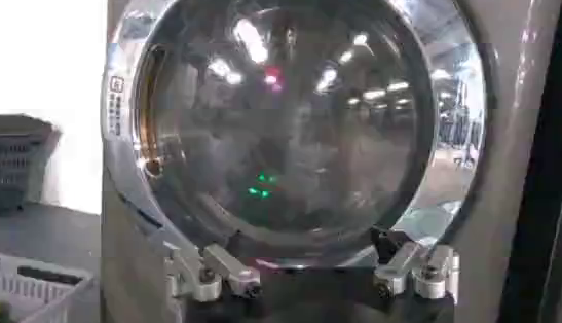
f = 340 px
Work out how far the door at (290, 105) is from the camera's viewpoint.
50.9 cm
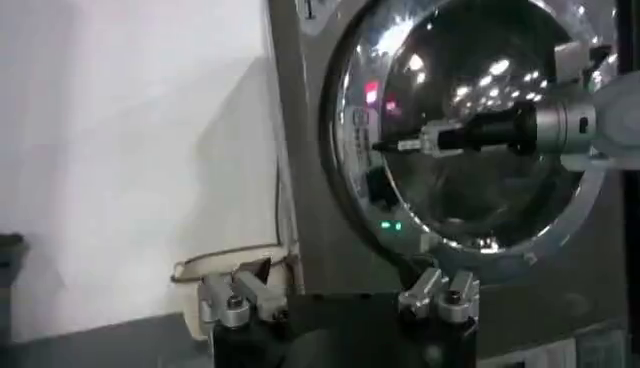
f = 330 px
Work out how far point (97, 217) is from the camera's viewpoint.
110.5 cm
